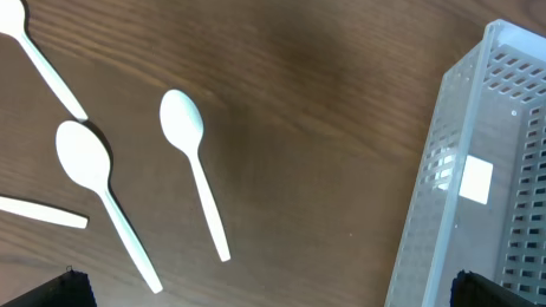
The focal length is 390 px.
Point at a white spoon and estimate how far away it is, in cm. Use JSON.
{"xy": [82, 152], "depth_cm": 34.1}
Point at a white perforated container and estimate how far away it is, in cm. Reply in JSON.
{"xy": [505, 213], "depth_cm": 39.5}
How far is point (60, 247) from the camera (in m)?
0.33
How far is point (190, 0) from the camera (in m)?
0.39
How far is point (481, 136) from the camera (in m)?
0.41
